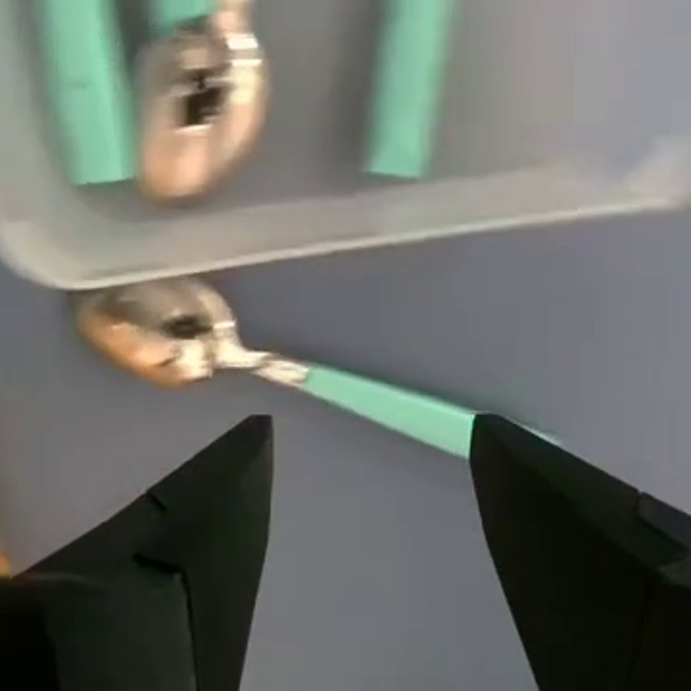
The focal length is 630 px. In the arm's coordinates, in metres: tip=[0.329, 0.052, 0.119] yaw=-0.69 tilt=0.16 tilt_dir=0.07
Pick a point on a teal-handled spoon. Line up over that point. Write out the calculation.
Teal-handled spoon: pixel (275, 371)
Spot straight below the gripper: (319, 314)
Error right in the picture ≈ -0.017 m
Error up in the picture ≈ -0.019 m
Picture right, in the arm's axes = (cos(yaw), sin(yaw)) = (cos(-0.69), sin(-0.69)) = (0.771, -0.637)
Picture up, in the arm's axes = (-sin(yaw), cos(yaw)) = (0.637, 0.771)
Move = error right · picture right + error up · picture up = -0.017 · (0.771, -0.637) + (-0.019) · (0.637, 0.771) = (-0.025, -0.004) m
New position = tip + move = (0.329, 0.052) + (-0.025, -0.004) = (0.304, 0.048) m
Length of the move = √((-0.025)² + (-0.004)²) = 0.025 m
Lined up already (within 0.02 m)? 0.025 ≥ 0.02, so no
